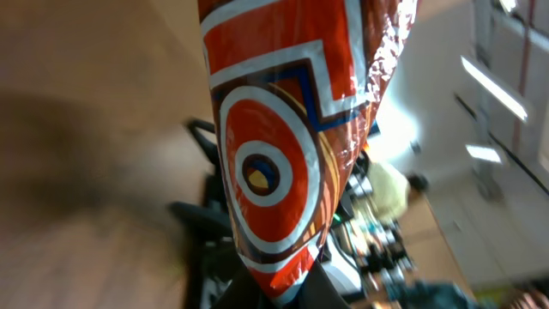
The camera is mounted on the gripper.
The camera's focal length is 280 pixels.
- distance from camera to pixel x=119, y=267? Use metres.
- That's 0.359 m.
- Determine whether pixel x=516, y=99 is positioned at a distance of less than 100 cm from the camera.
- no
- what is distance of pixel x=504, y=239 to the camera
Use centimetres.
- Close to 406.7 cm.
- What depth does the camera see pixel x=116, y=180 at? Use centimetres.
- 40.7 cm.
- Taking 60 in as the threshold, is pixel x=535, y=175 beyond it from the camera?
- yes
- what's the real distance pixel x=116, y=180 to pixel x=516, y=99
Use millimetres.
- roughly 4774 mm
